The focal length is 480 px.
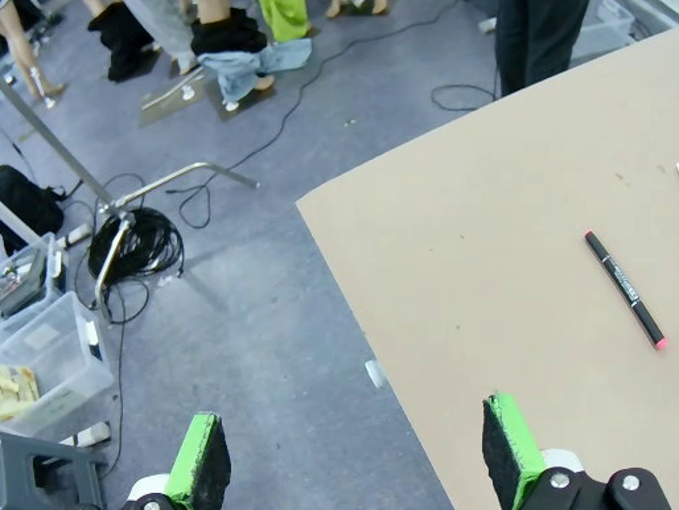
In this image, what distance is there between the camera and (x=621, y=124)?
1.589ft

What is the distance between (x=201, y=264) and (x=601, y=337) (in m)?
1.507

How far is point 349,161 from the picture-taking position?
1770 millimetres

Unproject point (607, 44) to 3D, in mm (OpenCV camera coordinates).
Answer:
(1228, -988, 1823)

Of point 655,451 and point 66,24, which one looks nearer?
point 655,451

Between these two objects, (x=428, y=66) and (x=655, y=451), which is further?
(x=428, y=66)

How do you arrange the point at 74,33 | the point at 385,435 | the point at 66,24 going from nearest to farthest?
1. the point at 385,435
2. the point at 74,33
3. the point at 66,24

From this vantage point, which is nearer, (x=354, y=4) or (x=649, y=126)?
(x=649, y=126)

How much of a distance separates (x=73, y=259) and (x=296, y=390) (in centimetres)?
125.1

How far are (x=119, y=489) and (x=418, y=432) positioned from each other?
4.510 ft

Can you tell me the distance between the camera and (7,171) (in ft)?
5.749

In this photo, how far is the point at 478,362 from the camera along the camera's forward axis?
1.287 feet

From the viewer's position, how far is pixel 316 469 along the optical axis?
1.233 meters

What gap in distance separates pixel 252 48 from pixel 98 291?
1.182 meters

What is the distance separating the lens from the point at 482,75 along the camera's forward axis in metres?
1.859

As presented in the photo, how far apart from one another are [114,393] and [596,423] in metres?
1.584

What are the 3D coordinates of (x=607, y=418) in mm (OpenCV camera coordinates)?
(222, 131, 337)

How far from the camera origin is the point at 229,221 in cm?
176.1

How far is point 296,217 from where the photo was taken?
5.552ft

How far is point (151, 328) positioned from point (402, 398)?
4.655 ft

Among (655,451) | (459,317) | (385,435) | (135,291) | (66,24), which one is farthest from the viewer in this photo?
(66,24)

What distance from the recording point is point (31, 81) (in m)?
2.649

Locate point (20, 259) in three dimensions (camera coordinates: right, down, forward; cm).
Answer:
(-141.3, 0.0, 179.9)
